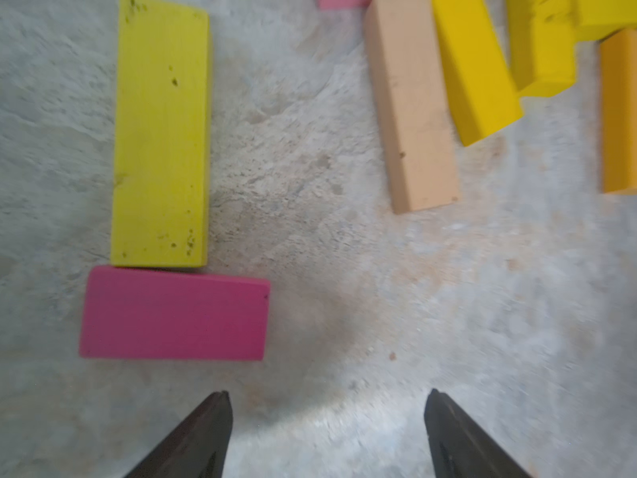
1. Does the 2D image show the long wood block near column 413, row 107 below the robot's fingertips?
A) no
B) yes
A) no
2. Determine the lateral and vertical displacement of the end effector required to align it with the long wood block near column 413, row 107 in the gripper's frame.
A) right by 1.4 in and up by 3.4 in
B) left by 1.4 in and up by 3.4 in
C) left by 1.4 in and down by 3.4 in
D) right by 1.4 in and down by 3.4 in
A) right by 1.4 in and up by 3.4 in
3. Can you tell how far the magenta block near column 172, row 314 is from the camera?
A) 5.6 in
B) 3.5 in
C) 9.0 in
B) 3.5 in
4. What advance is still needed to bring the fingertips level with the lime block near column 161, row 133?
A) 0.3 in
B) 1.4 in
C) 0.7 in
B) 1.4 in
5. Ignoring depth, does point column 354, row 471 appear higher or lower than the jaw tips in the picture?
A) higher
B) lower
B) lower
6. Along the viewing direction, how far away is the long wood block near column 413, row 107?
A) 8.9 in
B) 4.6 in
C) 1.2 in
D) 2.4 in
B) 4.6 in
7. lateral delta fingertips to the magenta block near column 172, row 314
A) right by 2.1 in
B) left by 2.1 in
B) left by 2.1 in
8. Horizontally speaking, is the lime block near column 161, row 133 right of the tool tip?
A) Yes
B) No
B) No
